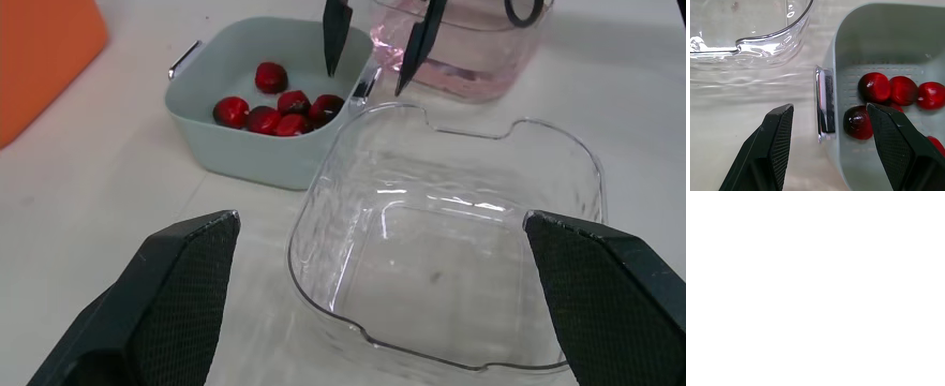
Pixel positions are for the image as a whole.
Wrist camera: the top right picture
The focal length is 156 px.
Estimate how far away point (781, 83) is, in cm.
15.7
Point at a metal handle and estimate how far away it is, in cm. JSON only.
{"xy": [825, 104], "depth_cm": 9.4}
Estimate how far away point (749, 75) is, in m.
0.154
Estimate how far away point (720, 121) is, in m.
0.145
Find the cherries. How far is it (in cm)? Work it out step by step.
Position in the image: (874, 88)
Edges: (859, 91), (890, 84)
Apparent size = √((890 - 859)² + (91 - 84)²) = 32 px
Real size ≈ 3.0 cm
Distance from the camera = focal length × real size / apparent size = 156 × 3.0 / 32 = 14.6 cm
